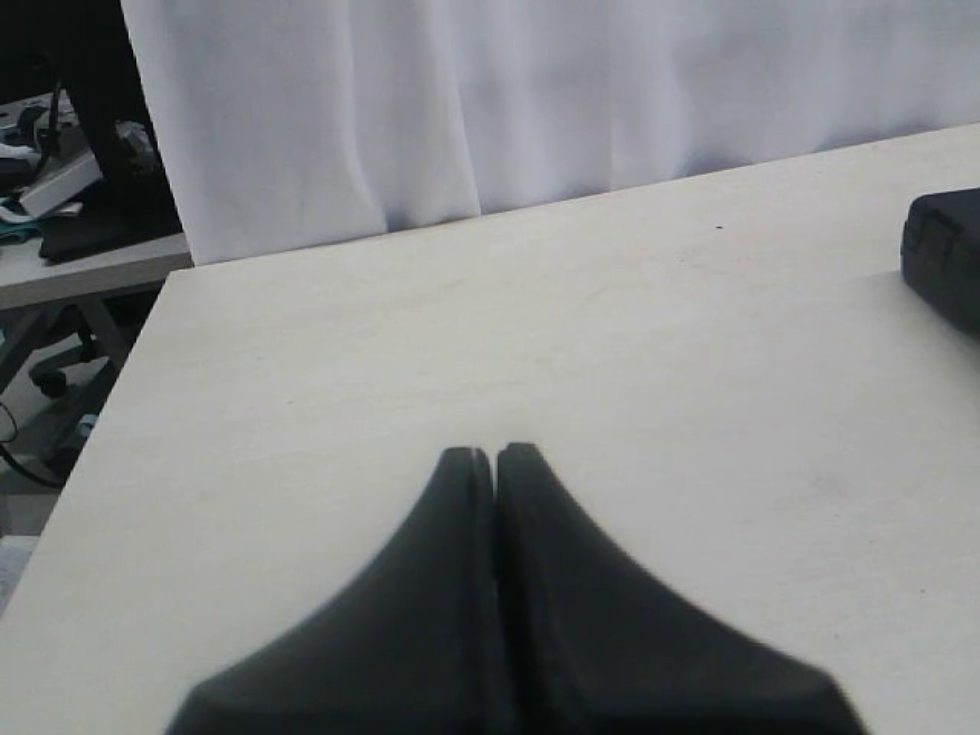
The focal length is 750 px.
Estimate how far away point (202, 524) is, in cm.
40.1
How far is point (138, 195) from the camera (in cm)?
75.4
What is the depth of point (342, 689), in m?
0.06
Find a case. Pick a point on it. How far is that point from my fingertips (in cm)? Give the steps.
Where the fingertips would meet: pixel (497, 533), depth ~ 12.0 cm
Case: pixel (947, 254), depth ~ 44.1 cm
Ahead = object depth - fingertip depth = 44.1 - 12.0 = 32.1 cm
Right of the fingertips ~ 26.4 cm
Down from the fingertips ~ -7.7 cm
Straight-line distance = sqrt(ahead**2 + right**2 + down**2) = sqrt(32.1**2 + 26.4**2 + (-7.7)**2) = 42.3 cm
